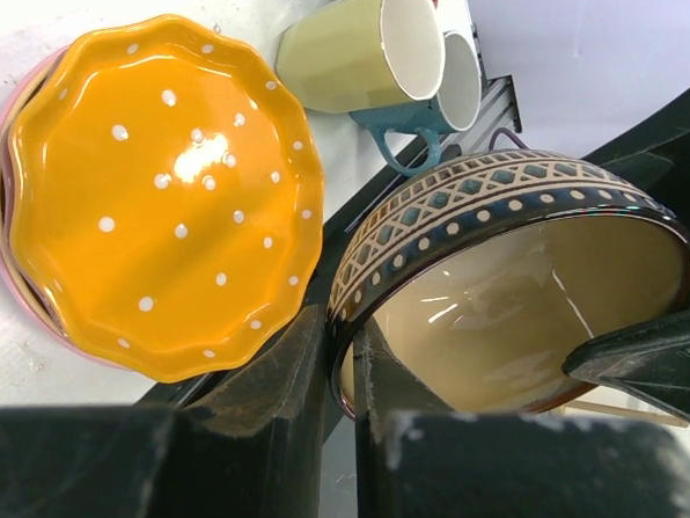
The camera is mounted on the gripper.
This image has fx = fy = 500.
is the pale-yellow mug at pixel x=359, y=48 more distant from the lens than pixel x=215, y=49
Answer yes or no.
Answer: Yes.
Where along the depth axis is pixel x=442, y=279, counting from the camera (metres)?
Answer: Close to 0.169 m.
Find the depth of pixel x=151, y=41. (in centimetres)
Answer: Around 25.9 cm.
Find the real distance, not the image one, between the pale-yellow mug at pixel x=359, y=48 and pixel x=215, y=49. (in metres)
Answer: I'd say 0.096 m.
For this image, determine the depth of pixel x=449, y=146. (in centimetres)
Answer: Pixel x=449, y=146 sits about 61.6 cm away.
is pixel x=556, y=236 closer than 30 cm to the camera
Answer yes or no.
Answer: Yes.
